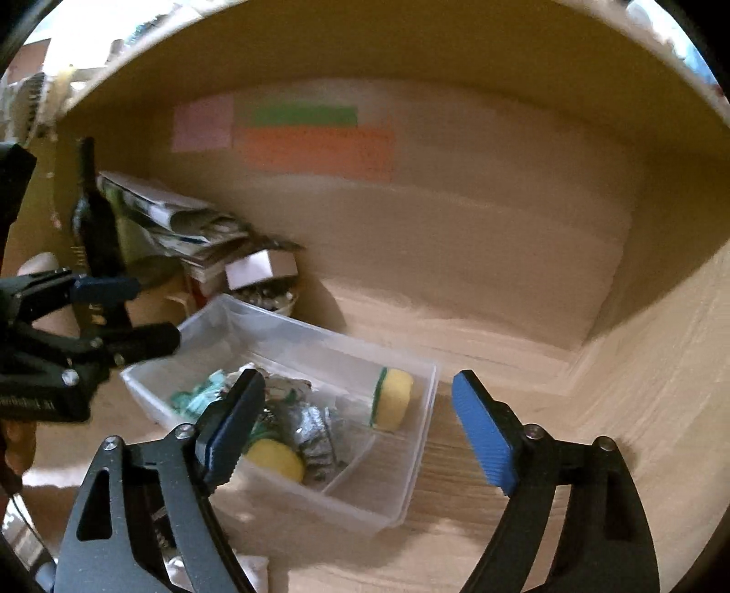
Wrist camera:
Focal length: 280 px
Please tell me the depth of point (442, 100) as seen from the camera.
23.9 centimeters
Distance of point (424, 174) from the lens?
29.0 centimeters
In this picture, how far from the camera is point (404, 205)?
31.4 centimeters
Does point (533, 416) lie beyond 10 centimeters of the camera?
yes
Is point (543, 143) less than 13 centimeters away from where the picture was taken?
no
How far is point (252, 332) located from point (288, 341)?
5.3 centimeters
